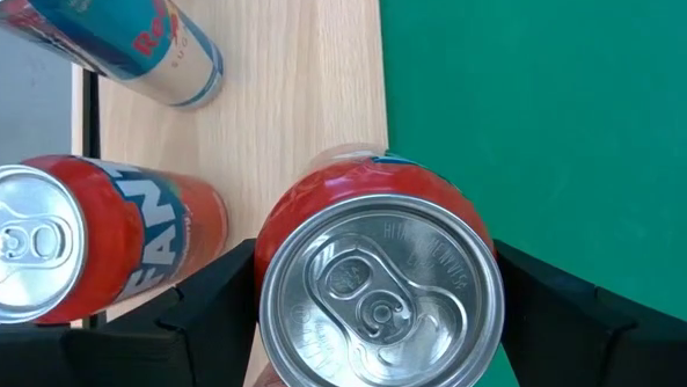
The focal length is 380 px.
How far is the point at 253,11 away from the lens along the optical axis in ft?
0.83

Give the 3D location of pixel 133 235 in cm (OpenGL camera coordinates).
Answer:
(-8.1, -1.6, -14.3)

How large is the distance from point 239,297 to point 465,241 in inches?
2.23

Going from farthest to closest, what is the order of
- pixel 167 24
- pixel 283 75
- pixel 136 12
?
1. pixel 283 75
2. pixel 167 24
3. pixel 136 12

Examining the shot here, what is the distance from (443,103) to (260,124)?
0.15 m

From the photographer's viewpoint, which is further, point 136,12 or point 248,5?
point 248,5

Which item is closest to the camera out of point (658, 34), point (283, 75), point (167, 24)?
point (167, 24)

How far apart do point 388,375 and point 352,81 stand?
192 millimetres

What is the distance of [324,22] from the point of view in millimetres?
249

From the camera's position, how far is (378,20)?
0.810 feet

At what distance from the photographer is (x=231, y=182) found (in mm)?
249

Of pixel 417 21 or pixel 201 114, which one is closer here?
pixel 201 114

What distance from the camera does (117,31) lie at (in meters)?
0.15

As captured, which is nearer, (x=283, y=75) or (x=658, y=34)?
(x=283, y=75)

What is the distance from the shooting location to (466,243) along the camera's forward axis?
0.10m

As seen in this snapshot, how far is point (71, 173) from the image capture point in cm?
13.4

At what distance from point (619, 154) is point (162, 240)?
314mm

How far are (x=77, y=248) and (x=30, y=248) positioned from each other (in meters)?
0.02

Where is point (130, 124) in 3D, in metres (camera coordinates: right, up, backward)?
(-0.150, 0.049, -0.260)

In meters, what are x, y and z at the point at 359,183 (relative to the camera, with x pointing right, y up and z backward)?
(0.004, 0.003, -0.101)

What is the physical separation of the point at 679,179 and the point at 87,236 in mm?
366

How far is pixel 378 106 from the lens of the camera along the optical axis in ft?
0.80

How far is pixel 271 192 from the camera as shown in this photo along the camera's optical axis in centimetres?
24.6
